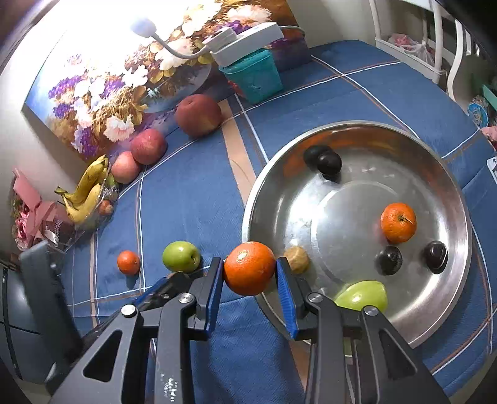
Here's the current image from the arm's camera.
Pulled directly away from the camera, would the tangerine at (x=251, y=264) lead the way ahead of the green apple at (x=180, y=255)? -> no
Suppose a radar at the camera lens pinged once. Would the echo off the tangerine at (x=251, y=264) arrive after the echo off the green apple? -> no
